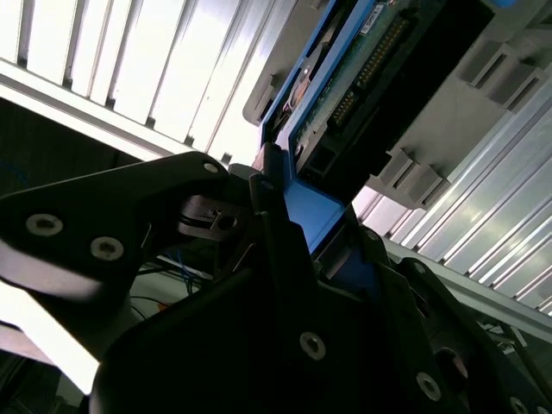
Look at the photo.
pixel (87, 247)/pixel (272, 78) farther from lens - Pixel (272, 78)
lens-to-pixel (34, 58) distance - 299 mm
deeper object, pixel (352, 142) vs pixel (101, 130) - Pixel (101, 130)
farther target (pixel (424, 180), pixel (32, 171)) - Pixel (32, 171)
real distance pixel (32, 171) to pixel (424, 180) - 1448 mm
